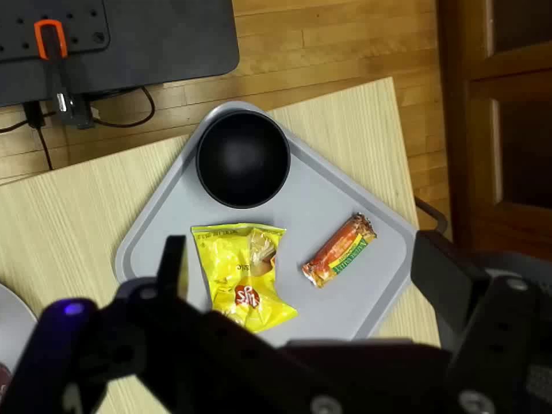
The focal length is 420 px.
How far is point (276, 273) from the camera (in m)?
0.62
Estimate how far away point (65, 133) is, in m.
1.22
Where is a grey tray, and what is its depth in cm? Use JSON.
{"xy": [341, 309], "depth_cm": 66.0}
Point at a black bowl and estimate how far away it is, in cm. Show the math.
Pixel: (242, 158)
Edges: (243, 110), (243, 207)
Apparent size = 207 - 110 = 97 px
Physical size ≈ 12.4 cm
Depth = focal length * physical size / apparent size = 420 * 12.4 / 97 = 53.7 cm
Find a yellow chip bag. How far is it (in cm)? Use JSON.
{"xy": [237, 246], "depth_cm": 56.7}
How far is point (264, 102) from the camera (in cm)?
133.7
